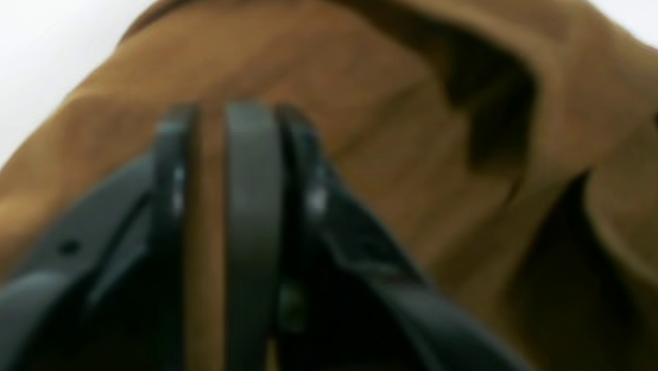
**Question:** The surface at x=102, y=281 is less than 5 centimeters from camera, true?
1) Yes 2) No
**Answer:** 2) No

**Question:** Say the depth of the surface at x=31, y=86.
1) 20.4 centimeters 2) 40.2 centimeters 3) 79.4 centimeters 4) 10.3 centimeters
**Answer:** 1) 20.4 centimeters

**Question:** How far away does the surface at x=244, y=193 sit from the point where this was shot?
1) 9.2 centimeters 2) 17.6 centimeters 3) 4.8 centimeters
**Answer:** 1) 9.2 centimeters

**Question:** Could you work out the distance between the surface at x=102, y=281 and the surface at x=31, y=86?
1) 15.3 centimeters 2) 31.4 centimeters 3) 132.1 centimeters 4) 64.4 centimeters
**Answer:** 1) 15.3 centimeters

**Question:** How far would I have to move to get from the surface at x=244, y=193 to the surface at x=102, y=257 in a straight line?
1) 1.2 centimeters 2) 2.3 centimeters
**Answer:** 2) 2.3 centimeters

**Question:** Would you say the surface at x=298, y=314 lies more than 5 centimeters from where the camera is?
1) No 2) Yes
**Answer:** 2) Yes

